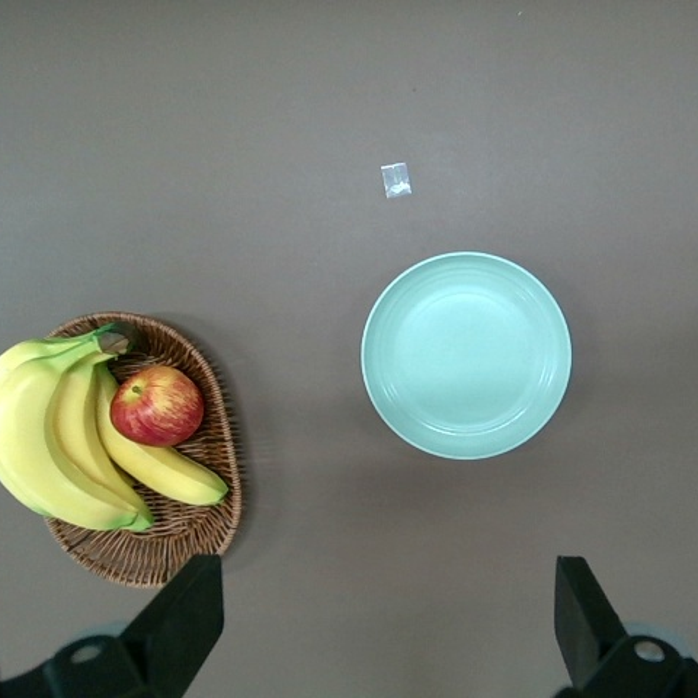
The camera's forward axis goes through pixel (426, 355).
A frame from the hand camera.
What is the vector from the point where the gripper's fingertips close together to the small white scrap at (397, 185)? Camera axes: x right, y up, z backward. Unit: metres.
[-0.017, 0.223, -0.368]
